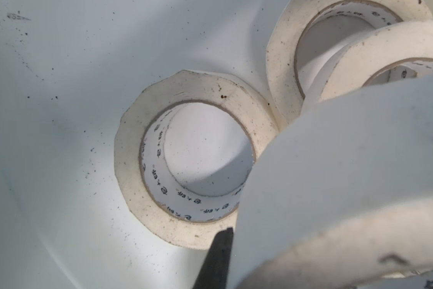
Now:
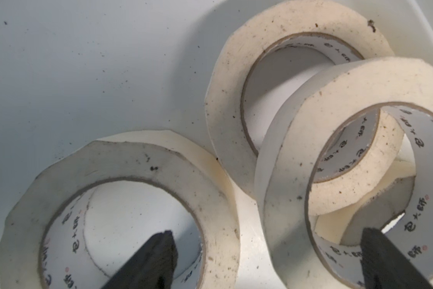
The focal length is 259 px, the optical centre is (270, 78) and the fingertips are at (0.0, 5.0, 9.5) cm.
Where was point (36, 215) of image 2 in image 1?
[140, 118]
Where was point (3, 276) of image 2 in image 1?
[116, 158]
